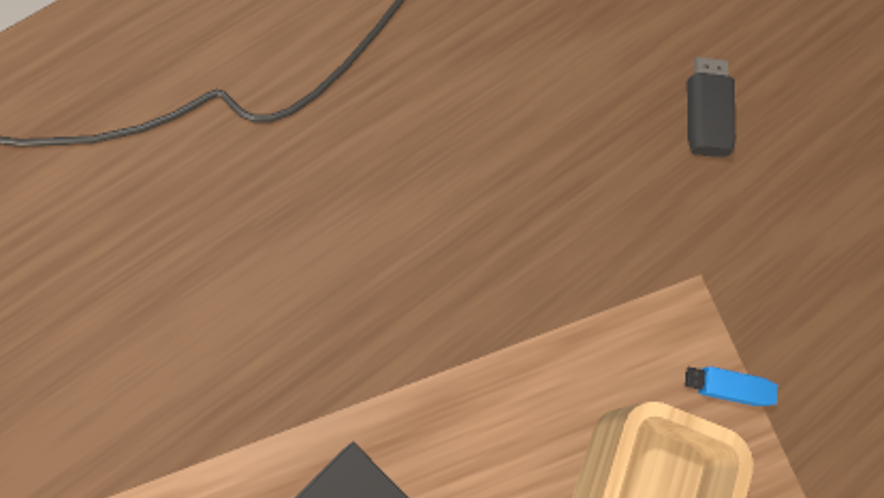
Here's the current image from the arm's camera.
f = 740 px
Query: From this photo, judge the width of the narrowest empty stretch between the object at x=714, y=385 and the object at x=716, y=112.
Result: 9.4 cm.
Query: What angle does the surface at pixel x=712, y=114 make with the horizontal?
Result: 1 deg.
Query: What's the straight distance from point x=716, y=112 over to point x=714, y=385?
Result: 11.8 cm.
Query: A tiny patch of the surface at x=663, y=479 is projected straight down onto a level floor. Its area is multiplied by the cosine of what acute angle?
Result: 0 deg.
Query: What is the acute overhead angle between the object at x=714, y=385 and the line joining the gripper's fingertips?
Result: 13 deg.
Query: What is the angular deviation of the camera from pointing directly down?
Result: 20 deg.
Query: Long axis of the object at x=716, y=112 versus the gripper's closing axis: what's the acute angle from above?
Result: 84 deg.
